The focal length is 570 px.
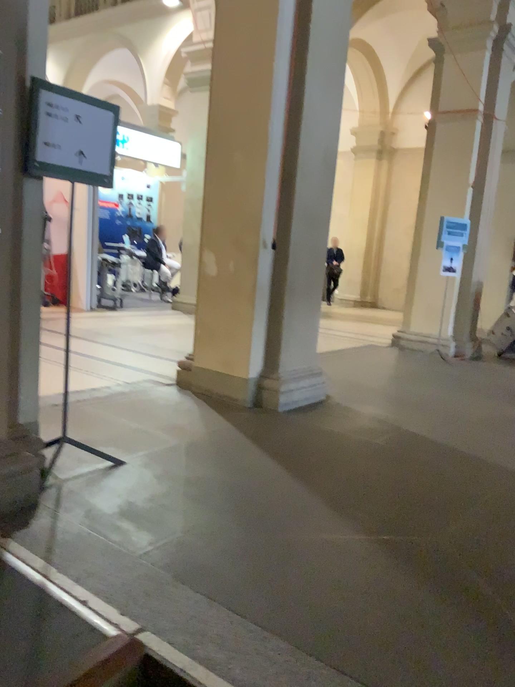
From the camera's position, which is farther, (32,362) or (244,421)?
(244,421)

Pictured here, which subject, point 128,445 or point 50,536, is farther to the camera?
point 128,445

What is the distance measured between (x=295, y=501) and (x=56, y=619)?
1269mm

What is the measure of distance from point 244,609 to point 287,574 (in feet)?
0.91

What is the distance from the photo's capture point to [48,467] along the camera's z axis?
282cm

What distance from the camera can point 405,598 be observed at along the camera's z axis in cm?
201

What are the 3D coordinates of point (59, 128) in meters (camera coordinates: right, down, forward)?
(-0.90, -0.96, 2.57)

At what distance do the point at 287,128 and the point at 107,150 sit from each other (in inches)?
68.4

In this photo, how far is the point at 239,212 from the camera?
14.0 feet

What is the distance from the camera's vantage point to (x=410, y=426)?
4.17m

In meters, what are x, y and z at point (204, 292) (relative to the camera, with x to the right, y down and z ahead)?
(-0.43, -0.38, 4.48)

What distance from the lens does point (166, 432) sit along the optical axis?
3.60 metres

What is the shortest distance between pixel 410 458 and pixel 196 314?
207 centimetres

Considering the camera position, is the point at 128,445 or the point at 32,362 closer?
the point at 32,362

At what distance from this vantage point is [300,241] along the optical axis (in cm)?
434

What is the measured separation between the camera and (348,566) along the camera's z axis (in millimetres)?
2188

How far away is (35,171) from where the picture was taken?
250 cm

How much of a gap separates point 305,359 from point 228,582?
2.78 meters

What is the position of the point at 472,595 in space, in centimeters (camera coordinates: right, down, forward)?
(77, 92, 206)

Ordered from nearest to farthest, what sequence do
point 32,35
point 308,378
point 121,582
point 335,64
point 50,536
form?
point 121,582, point 50,536, point 32,35, point 335,64, point 308,378

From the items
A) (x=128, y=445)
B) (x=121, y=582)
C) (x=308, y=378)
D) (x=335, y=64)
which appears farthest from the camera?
(x=308, y=378)

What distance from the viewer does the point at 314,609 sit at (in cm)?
190

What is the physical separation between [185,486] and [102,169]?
161 cm
